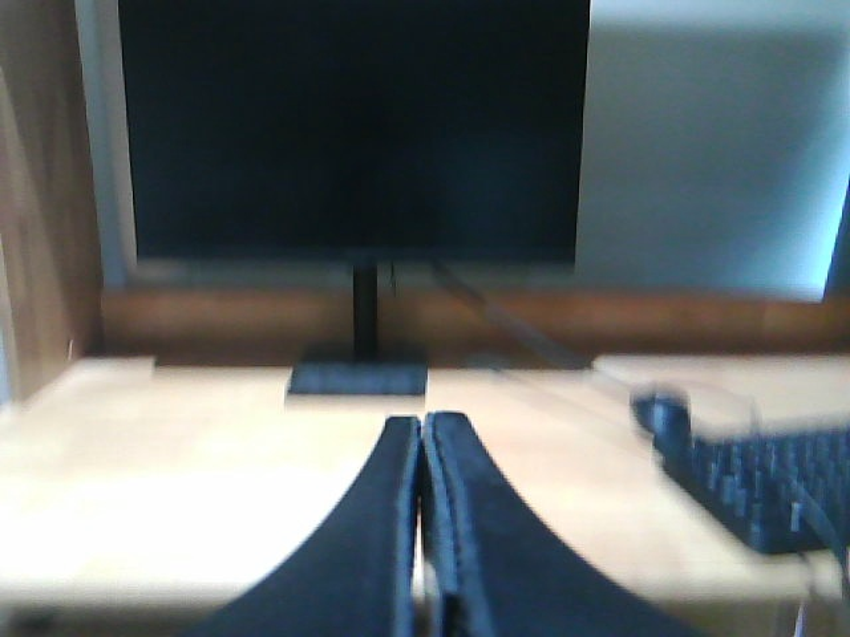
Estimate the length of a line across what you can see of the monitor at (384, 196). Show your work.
Physical size ≈ 55.9 cm
Edge pixels: (132, 196), (578, 196)
Size in the image = 578 - 132 = 446 px
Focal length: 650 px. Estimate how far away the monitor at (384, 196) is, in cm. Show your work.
Distance = focal length · physical size / size in the image = 650 · 55.9 / 446 = 81.5 cm
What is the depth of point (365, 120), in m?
0.81
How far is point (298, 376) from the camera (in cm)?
85.6
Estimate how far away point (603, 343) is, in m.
1.02
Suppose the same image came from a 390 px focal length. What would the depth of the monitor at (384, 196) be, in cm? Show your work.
Distance = focal length · physical size / size in the image = 390 · 55.9 / 446 = 48.9 cm
